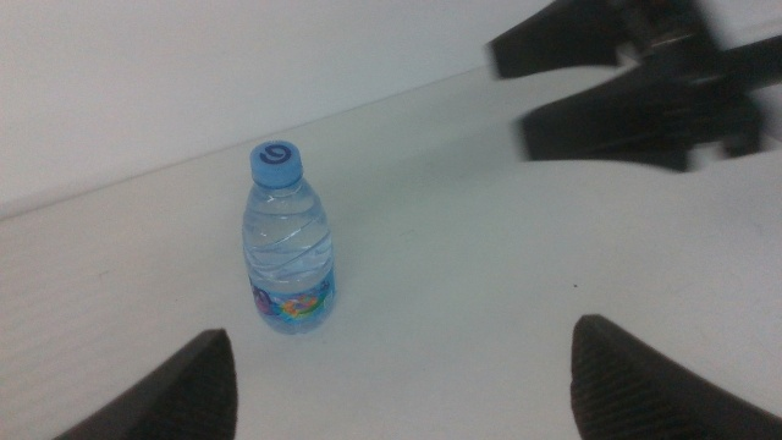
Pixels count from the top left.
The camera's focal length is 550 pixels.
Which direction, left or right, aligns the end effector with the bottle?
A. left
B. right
A
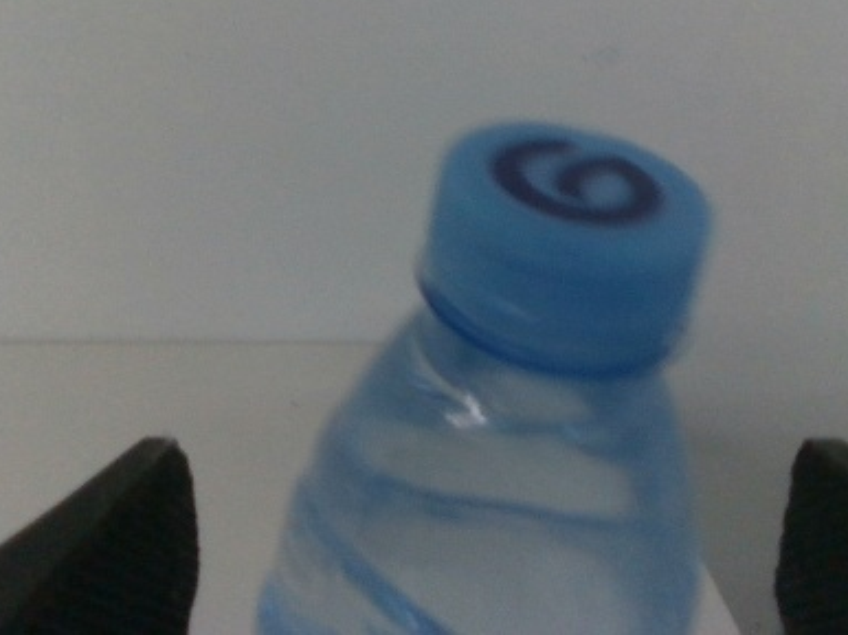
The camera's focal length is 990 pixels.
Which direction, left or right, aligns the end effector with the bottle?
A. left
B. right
B
